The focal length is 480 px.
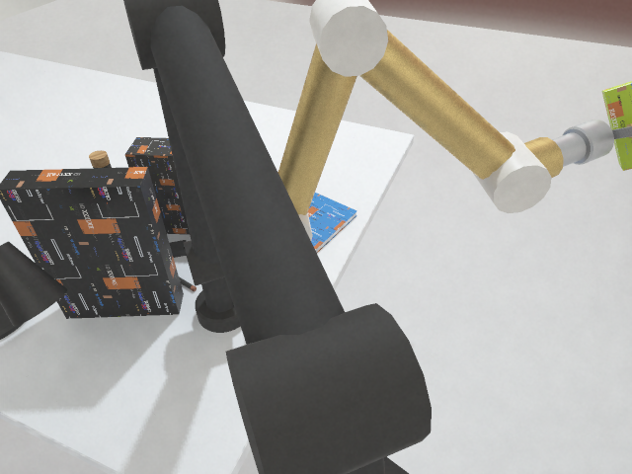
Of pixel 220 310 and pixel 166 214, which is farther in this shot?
pixel 166 214

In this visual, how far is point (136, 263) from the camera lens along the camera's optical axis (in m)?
0.766

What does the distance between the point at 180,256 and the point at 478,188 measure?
213.2cm

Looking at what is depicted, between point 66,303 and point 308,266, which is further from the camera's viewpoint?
point 66,303

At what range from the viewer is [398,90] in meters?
0.594

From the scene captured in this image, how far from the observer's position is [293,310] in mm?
233

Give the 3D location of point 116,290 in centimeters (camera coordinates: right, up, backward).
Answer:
(-33.9, -9.1, -80.7)

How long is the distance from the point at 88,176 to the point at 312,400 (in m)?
0.605

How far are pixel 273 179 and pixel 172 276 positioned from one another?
1.889 ft

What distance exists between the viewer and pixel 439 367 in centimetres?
183.3

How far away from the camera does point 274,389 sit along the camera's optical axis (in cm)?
19.8

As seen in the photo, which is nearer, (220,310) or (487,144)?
(487,144)

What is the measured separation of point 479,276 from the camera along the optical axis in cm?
218.9

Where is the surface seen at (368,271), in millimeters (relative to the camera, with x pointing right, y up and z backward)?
(246, -159, -2218)

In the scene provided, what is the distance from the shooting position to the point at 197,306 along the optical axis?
0.825 metres

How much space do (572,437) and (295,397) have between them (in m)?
1.790

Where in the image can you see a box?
(97,239)

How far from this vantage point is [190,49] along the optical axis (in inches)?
14.66
